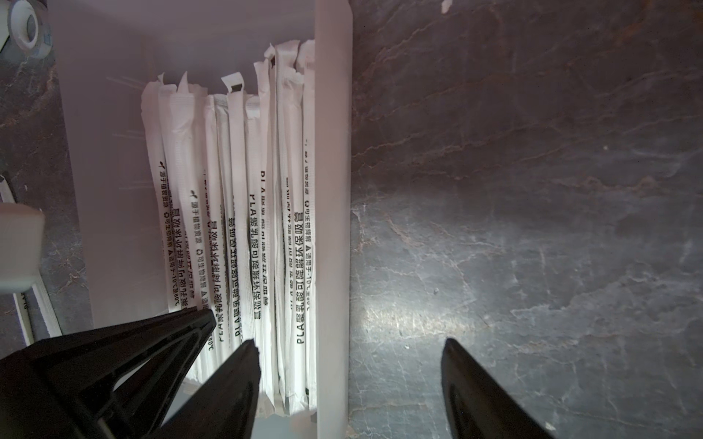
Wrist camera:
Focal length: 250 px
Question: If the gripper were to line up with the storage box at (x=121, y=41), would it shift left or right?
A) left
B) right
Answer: A

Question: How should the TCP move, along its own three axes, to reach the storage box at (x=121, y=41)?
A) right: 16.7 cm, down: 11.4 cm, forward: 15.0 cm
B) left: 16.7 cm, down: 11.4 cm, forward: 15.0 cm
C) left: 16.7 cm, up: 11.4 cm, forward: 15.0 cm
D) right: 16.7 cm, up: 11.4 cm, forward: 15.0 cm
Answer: C

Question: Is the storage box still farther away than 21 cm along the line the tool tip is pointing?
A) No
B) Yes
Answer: A

